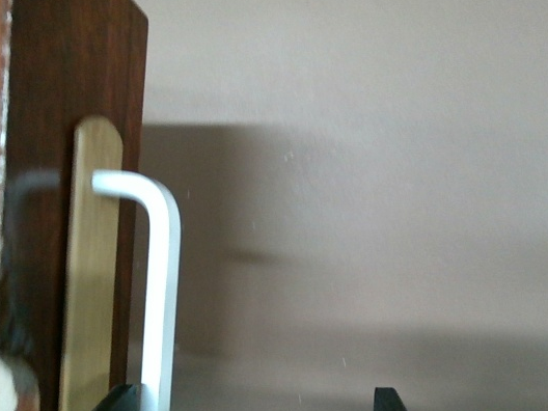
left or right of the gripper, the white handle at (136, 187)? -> Left!
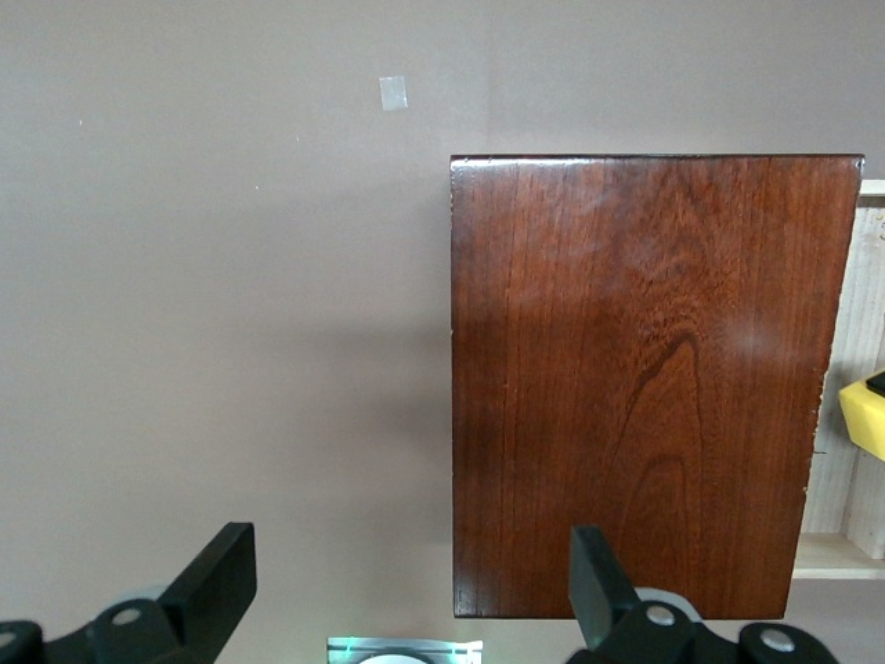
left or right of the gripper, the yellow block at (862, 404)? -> Right!
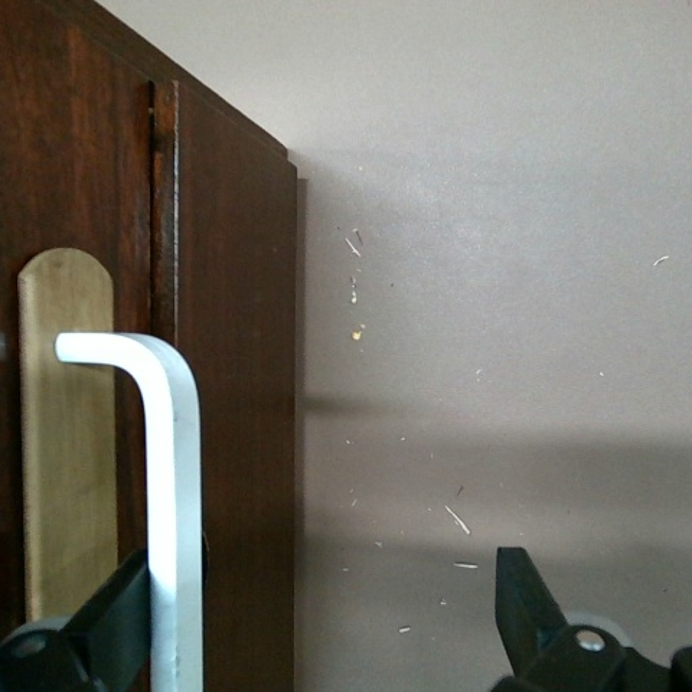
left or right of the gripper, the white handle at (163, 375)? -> Left!
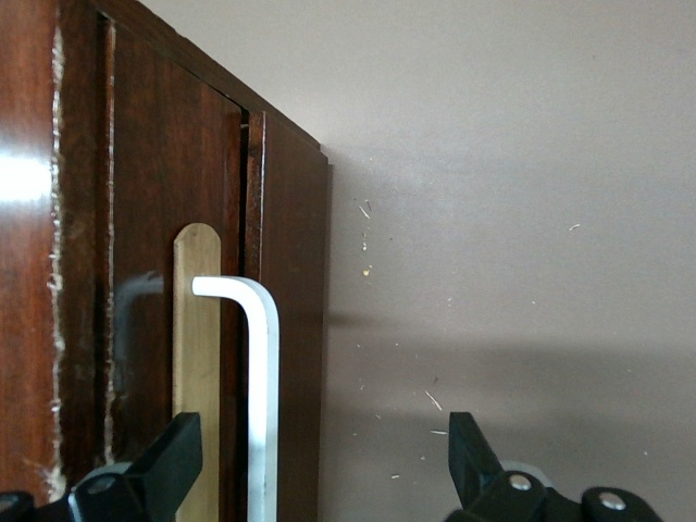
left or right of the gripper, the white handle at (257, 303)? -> Left!
